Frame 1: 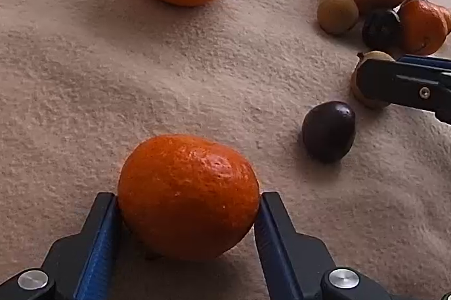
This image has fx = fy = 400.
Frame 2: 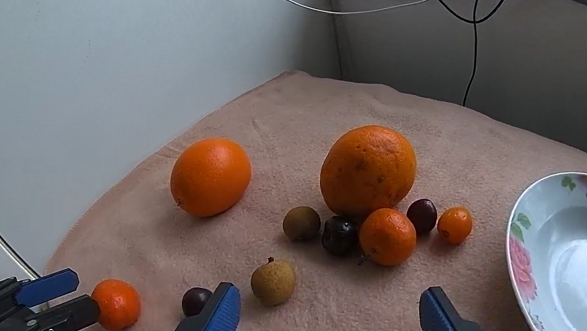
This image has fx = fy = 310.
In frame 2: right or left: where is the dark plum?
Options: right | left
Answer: left
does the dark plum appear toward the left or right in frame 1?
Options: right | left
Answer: right
